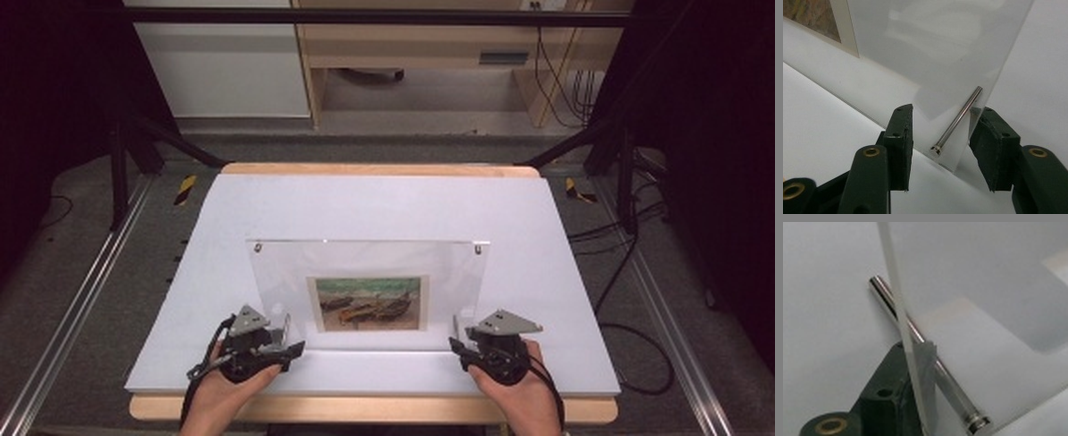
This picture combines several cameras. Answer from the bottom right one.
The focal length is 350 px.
Of the point at [820, 393] and the point at [818, 272], the one nearer the lens is the point at [820, 393].
The point at [1031, 430] lies at roughly 4.0 inches from the camera.
The point at [814, 326] and the point at [1031, 430] sit about 3.1 inches from each other.
